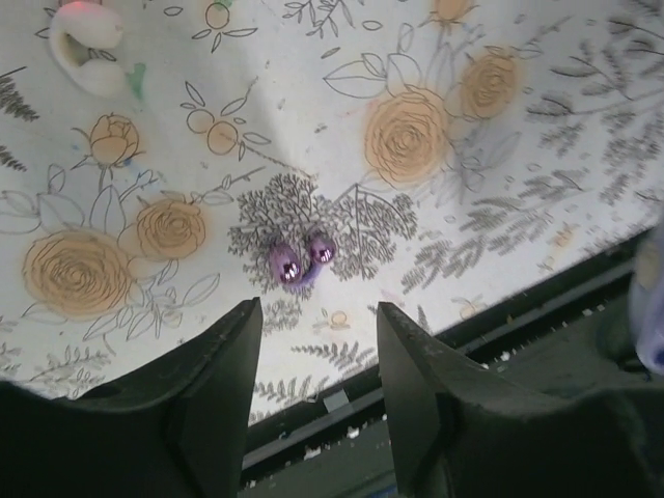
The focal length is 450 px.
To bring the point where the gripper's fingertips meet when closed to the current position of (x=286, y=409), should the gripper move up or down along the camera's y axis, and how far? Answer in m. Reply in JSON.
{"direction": "down", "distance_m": 0.066}

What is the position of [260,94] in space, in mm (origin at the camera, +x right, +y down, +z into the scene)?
(-27, -58, 169)

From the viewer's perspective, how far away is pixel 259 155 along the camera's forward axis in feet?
0.58

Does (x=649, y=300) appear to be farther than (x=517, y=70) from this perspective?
No

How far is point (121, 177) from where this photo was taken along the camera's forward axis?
0.17 metres

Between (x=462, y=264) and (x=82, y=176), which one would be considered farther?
(x=462, y=264)

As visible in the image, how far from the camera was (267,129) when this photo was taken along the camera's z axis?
0.572ft

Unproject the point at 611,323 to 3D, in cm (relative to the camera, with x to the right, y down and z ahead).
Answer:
(17.4, 4.6, 27.7)

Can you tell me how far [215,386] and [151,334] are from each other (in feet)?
0.42

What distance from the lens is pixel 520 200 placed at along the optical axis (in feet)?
0.73

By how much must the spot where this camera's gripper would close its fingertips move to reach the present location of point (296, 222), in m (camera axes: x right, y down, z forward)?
(-0.011, -0.032, 0.045)

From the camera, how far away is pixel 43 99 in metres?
0.15

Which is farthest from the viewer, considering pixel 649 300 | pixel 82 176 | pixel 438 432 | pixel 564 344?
pixel 564 344

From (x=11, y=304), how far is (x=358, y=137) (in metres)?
0.15

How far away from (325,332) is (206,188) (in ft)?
0.30

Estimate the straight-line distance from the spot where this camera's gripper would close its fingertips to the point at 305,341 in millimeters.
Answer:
77

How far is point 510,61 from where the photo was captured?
19.1 centimetres

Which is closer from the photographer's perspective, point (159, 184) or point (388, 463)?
point (159, 184)

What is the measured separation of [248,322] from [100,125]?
0.315ft

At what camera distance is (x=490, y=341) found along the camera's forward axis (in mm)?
263

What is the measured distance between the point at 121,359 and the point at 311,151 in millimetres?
125

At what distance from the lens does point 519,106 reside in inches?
7.90

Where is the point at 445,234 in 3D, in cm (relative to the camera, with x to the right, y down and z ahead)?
(5.5, -0.7, 21.8)

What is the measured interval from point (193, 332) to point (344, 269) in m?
0.07

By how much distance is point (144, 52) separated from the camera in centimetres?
15.2

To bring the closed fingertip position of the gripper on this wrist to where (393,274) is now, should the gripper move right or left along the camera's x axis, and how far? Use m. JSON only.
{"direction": "right", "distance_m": 0.035}

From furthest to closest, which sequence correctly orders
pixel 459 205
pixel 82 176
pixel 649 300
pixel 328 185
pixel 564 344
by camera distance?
pixel 564 344 > pixel 459 205 > pixel 328 185 > pixel 82 176 > pixel 649 300
